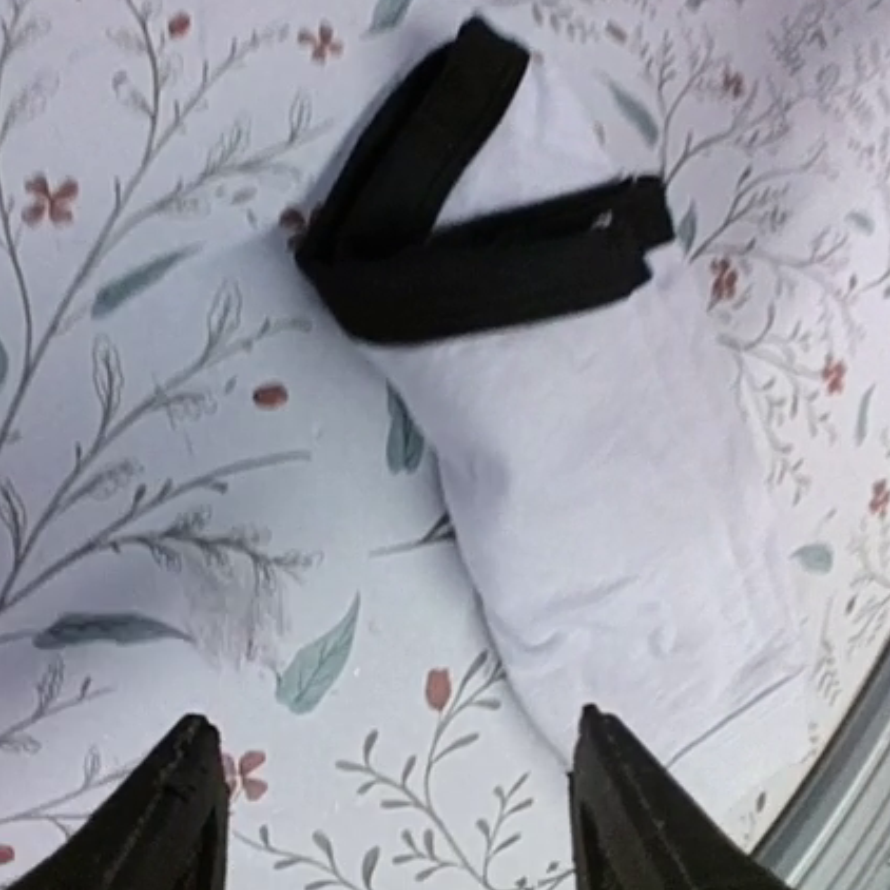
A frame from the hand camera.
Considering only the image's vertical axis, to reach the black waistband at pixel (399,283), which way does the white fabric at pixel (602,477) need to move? up
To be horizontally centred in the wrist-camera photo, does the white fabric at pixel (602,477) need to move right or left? left
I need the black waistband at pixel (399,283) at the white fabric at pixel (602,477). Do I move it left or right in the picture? right
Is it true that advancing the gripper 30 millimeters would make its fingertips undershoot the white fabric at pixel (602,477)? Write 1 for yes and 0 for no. 1
